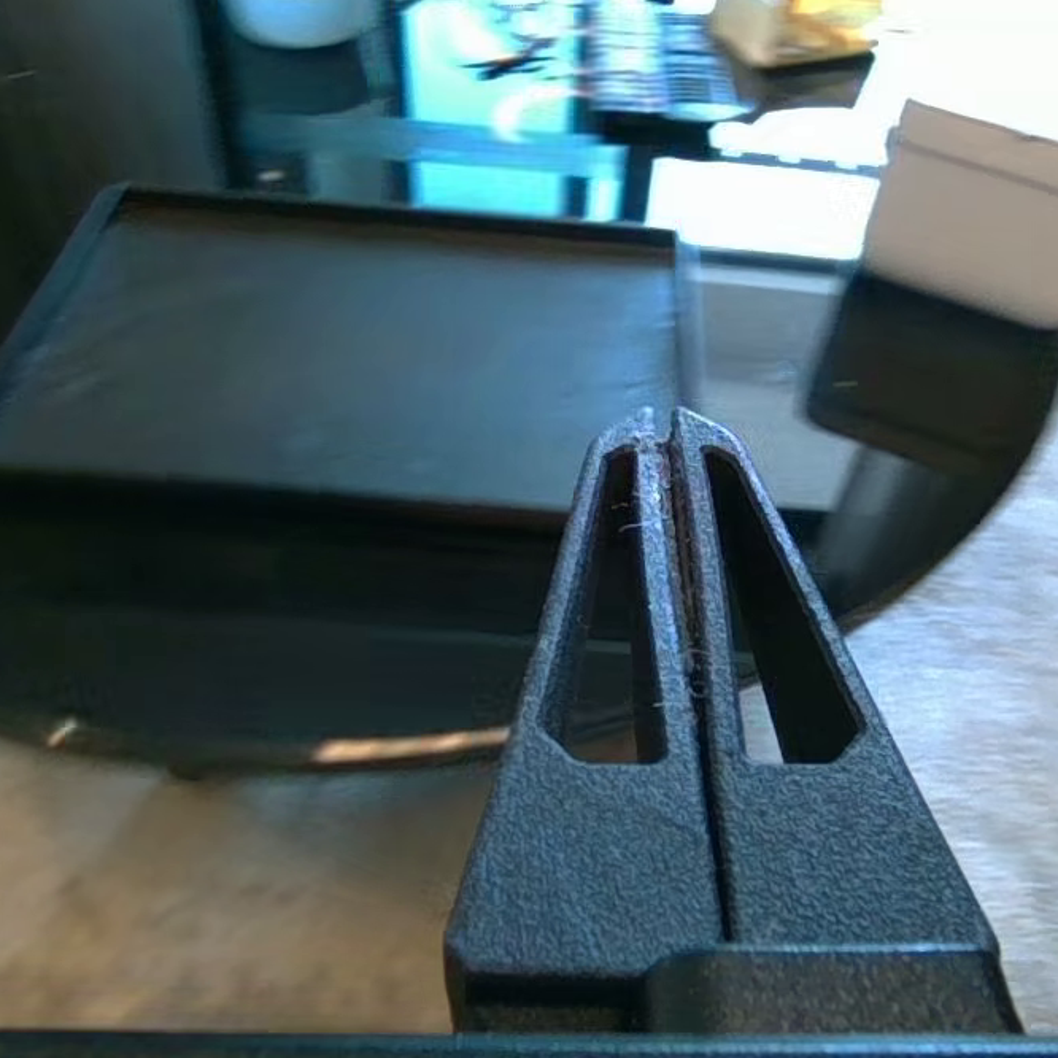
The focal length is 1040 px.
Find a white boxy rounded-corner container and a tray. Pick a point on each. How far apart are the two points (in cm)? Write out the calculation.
White boxy rounded-corner container: pixel (1036, 142), depth ≈ 55.0 cm
Tray: pixel (266, 345), depth ≈ 54.8 cm
Difference in the image plane ≈ 42.3 cm
Depth difference = 55.0 - 54.8 = 0.2 cm
Straight-line distance = sqrt(difference in the image plane^2 + depth difference^2) = sqrt(42.3^2 + 0.2^2) = 42.3 cm
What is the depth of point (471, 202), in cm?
68.4
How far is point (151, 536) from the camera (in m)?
0.466
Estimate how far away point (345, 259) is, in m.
0.602
